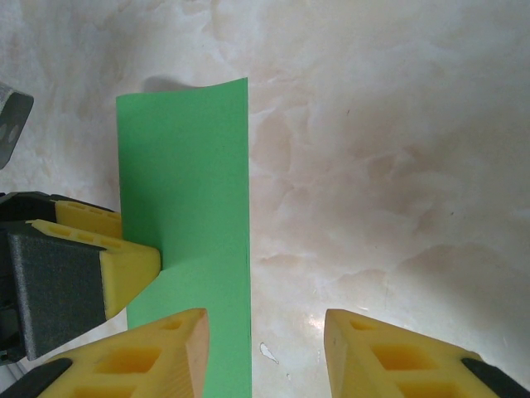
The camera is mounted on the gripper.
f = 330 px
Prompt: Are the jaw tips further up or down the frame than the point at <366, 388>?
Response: Up

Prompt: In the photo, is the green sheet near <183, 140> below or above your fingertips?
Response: Above

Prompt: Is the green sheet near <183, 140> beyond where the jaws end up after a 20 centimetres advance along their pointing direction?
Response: No

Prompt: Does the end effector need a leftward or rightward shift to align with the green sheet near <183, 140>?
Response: Left

